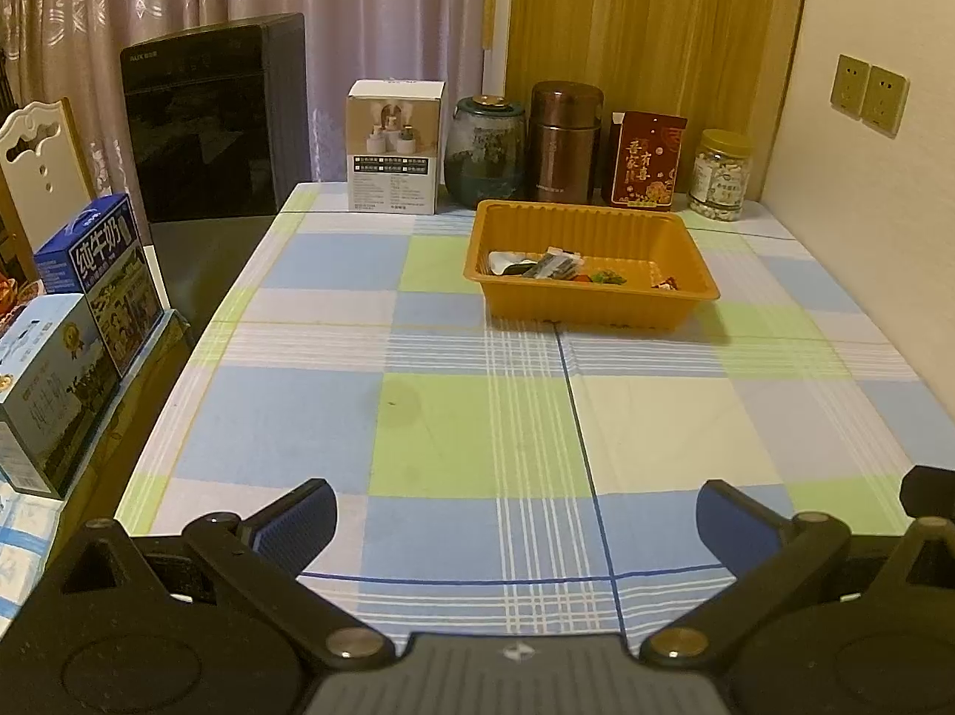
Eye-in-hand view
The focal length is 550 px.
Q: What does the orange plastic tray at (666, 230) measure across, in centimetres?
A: around 27.4 centimetres
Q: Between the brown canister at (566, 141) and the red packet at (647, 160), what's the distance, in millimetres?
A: around 137 millimetres
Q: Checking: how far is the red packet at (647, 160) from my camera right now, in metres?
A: around 0.821 metres
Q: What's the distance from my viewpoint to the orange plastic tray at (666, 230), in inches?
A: around 28.0 inches
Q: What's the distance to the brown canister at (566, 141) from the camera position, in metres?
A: around 0.788 metres
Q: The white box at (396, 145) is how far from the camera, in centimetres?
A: around 73.6 centimetres
